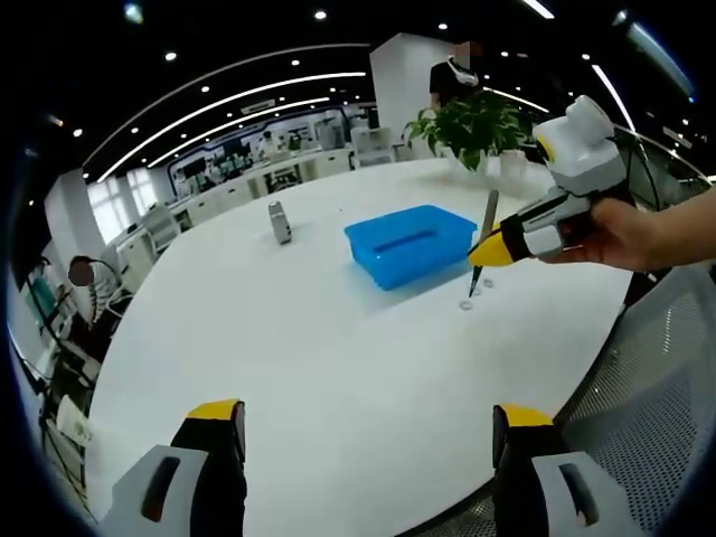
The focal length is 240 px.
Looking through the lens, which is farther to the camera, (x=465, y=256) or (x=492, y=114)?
(x=492, y=114)

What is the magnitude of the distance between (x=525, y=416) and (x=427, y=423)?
113 mm

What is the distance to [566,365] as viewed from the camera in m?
0.176

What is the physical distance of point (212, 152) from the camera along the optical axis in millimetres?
3866

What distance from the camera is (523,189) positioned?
0.637 m

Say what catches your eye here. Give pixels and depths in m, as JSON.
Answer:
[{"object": "table", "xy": [279, 357], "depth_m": 0.242}, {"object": "tweezers", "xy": [491, 219], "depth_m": 0.200}, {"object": "blue container", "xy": [407, 241], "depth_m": 0.397}]

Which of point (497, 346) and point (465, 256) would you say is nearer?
point (497, 346)

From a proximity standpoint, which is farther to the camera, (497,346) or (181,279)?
(181,279)

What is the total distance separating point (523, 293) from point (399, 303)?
16.7cm

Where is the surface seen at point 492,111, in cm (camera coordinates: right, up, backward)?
(36.2, 53.7, -48.5)

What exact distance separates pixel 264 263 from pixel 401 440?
0.386 meters

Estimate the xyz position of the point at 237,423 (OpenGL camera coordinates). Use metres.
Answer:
(-0.056, -0.055, -0.076)

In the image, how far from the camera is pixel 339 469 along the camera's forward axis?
0.146 m

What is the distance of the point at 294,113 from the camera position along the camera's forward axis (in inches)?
164.75

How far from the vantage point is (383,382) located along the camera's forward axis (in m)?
0.207

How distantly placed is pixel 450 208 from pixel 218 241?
25.57 inches

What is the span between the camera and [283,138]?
172.17 inches

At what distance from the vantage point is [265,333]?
273mm
